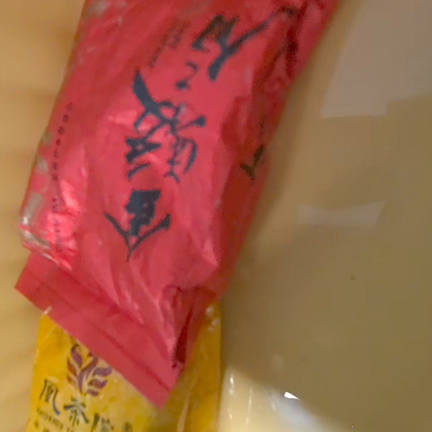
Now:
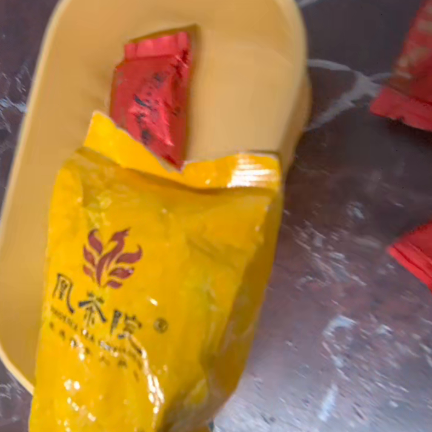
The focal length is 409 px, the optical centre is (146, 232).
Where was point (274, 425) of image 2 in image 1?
out of view
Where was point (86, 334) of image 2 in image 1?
moved
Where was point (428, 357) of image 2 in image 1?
out of view
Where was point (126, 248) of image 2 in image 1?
moved
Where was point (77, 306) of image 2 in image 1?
moved
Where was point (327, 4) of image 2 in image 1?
out of view
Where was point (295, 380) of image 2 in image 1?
out of view
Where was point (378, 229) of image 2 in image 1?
out of view
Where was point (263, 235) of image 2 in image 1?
moved
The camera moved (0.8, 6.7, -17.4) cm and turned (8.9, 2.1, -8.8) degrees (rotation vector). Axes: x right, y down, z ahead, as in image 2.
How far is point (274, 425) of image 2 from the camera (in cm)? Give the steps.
In image 1: out of view, so can't triangulate
Estimated depth: about 23.8 cm
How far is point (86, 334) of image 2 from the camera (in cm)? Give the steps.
In image 1: it moved, so can't triangulate
Estimated depth: about 9.1 cm
